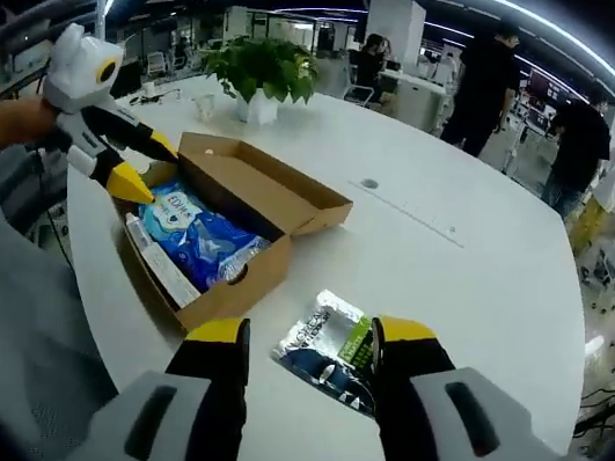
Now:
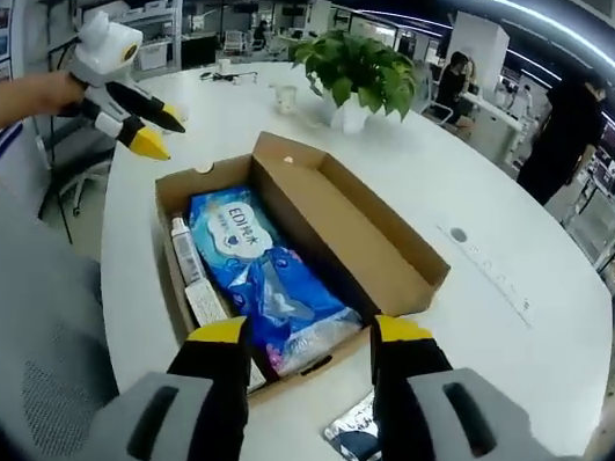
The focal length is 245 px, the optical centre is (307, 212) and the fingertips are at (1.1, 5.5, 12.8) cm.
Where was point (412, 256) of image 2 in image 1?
[317, 200]
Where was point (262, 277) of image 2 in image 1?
[196, 234]
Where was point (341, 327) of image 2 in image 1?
[255, 251]
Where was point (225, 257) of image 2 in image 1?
[169, 232]
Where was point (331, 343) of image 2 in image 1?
[248, 259]
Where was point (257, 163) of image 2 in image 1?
[183, 158]
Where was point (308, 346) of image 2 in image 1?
[234, 269]
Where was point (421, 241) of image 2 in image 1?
[323, 188]
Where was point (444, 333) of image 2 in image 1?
[361, 260]
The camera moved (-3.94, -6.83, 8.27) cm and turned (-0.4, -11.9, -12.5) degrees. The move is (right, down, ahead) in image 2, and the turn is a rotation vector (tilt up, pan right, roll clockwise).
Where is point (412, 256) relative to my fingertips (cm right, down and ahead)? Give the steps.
Match in image 1: (317, 200)
Lens distortion: small
With the camera's turn undone = (317, 200) rotated by (0.4, 11.9, 12.5) degrees = (371, 206)
Parallax in y = 206 - 256 = -50 px
Pixels from centre = 206 - 212 = -6 px
Depth = (focal length * move down - pixels from centre * move ahead) / parallax = (245 * (-6.83) - (-6) * 8.27) / (-50) = (-1673.35 - (-49.62)) / (-50) = -1623.73 / (-50) = 32.5 cm
Right of the camera ~ 15.1 cm
Down from the camera ~ 6.3 cm
From the fingertips = (right, down, depth) - fingertips = (15.1, 6.3, 32.5) - (1.1, 5.5, 12.8) = (14.0, 0.8, 19.7) cm
Between the fingers? no
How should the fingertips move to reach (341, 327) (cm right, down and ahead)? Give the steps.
Match in image 1: (255, 251)
Lens distortion: too large to triangulate
Estimated depth ~ 20.7 cm
Right of the camera ~ 3.1 cm
Down from the camera ~ 10.6 cm
From the fingertips = (right, down, depth) - fingertips = (3.1, 10.6, 20.7) - (1.1, 5.5, 12.8) = (2.0, 5.1, 7.9) cm
Between the fingers? no
